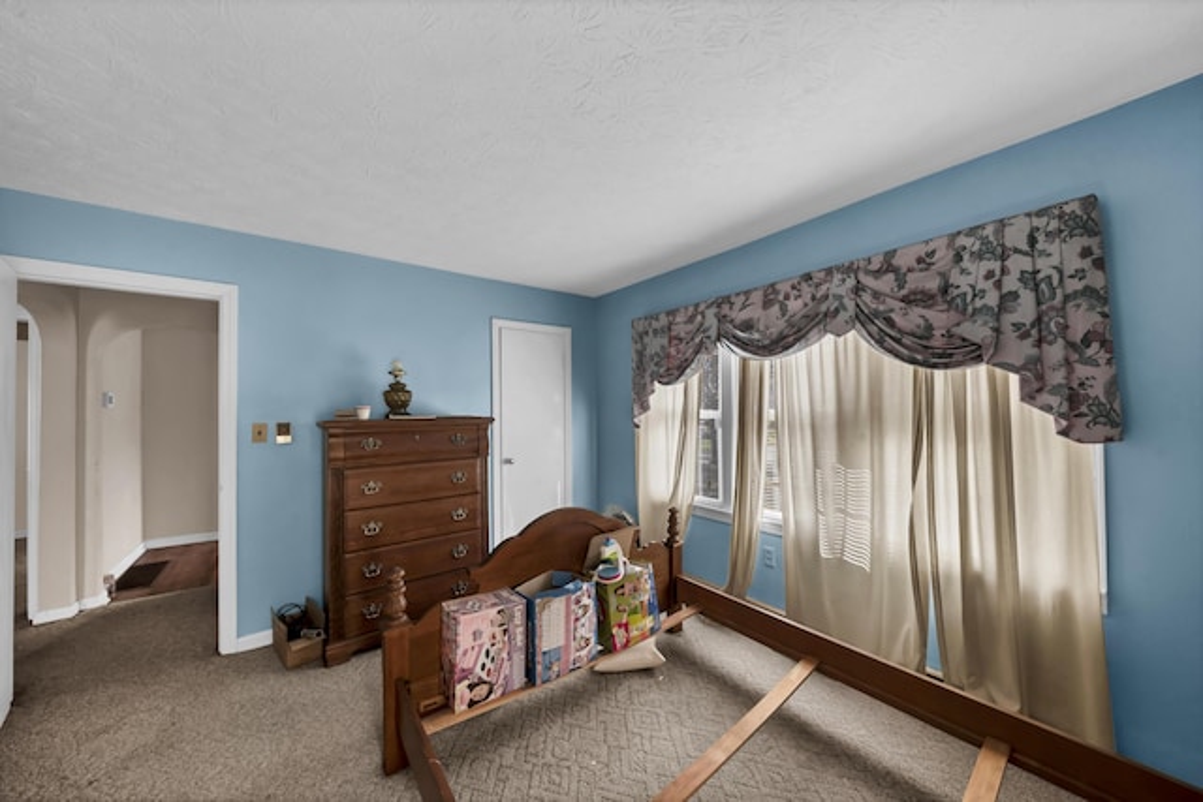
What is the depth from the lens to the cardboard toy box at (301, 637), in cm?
252.3
